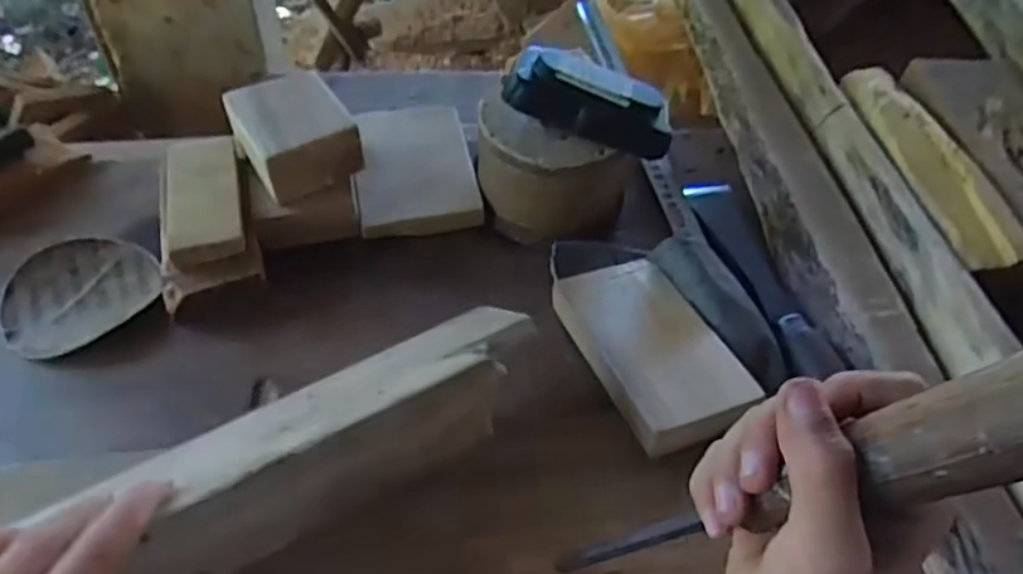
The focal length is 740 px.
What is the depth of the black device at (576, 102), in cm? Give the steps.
Edges: (502, 78), (671, 140)
Actual size ≈ 11.3 cm
Size in the image = √((671 - 502)² + (140 - 78)²) = 180 px
Depth = focal length × actual size / size in the image = 740 × 11.3 / 180 = 46.5 cm
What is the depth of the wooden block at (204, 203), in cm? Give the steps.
Edges: (193, 141), (205, 263)
Actual size ≈ 7.6 cm
Size in the image = √((205 - 193)² + (263 - 141)²) = 123 px
Depth = focal length × actual size / size in the image = 740 × 7.6 / 123 = 45.7 cm
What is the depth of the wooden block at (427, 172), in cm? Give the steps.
Edges: (417, 106), (417, 236)
Actual size ≈ 9.3 cm
Size in the image = 236 - 106 = 130 px
Depth = focal length × actual size / size in the image = 740 × 9.3 / 130 = 52.9 cm
